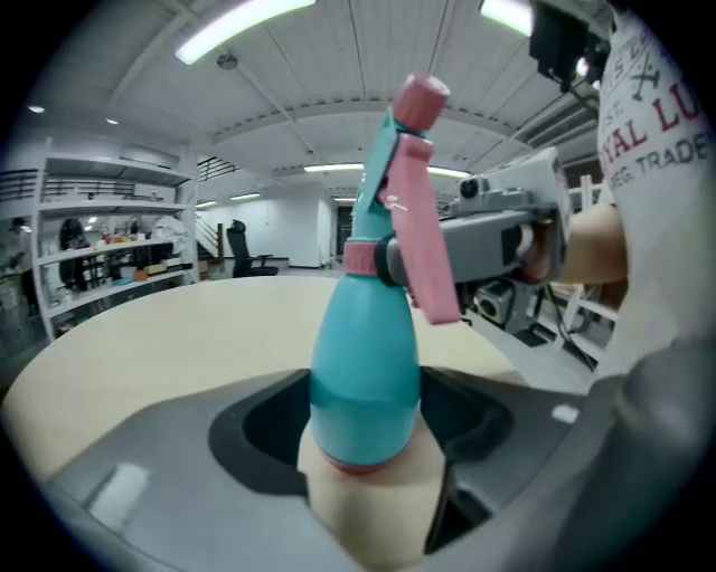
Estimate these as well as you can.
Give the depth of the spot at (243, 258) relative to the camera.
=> about 198.5 cm
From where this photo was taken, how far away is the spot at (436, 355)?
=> about 23.6 cm
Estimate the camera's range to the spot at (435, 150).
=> about 264.9 cm
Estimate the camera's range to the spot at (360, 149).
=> about 292.5 cm
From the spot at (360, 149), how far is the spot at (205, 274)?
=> about 399.7 cm
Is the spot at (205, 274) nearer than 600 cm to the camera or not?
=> yes
